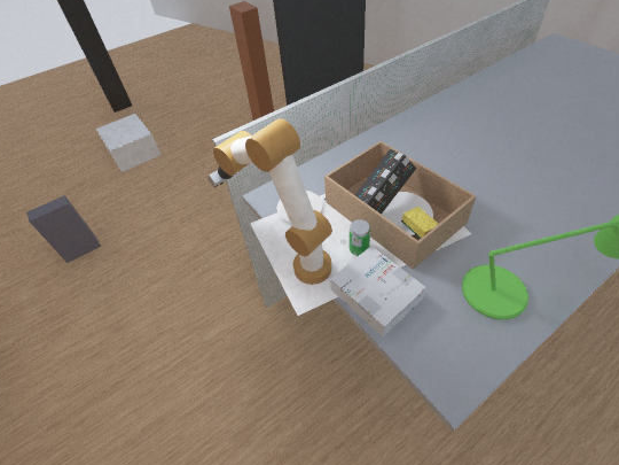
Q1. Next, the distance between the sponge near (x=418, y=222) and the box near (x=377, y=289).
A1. Approximately 26.6 centimeters.

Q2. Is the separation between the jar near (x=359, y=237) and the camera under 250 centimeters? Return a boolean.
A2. True

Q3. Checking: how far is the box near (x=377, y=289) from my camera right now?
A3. Approximately 102.8 centimeters.

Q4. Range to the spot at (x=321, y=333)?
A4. Approximately 200.3 centimeters.

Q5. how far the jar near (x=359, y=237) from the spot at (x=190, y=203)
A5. Approximately 186.7 centimeters.

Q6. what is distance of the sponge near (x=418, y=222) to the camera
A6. Approximately 115.6 centimeters.

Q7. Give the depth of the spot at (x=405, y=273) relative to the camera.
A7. Approximately 105.4 centimeters.

